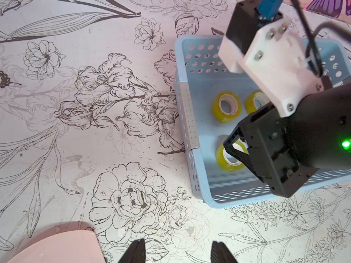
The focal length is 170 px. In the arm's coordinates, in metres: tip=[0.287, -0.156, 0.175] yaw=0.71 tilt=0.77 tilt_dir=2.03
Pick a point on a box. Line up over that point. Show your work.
Box: at (192, 128)
Going straight down, the gripper lands at: (153, 222)
Offset right in the image ~ 0.034 m
Offset up in the image ~ 0.101 m
Image right, in the arm's axes = (cos(yaw), sin(yaw)) = (cos(0.71), sin(0.71)) = (0.758, 0.652)
Image up, in the arm's axes = (-sin(yaw), cos(yaw)) = (-0.652, 0.758)
Move = offset right * image right + offset up * image up = 0.034 * (0.758, 0.652) + 0.101 * (-0.652, 0.758) = (-0.040, 0.099) m
Goal = tip + move = (0.287, -0.156) + (-0.040, 0.099) = (0.247, -0.057) m
Length of the move = sqrt((-0.040)**2 + 0.099**2) = 0.107 m
Lined up before moving (within 0.02 m)? 0.107 >= 0.02, so no
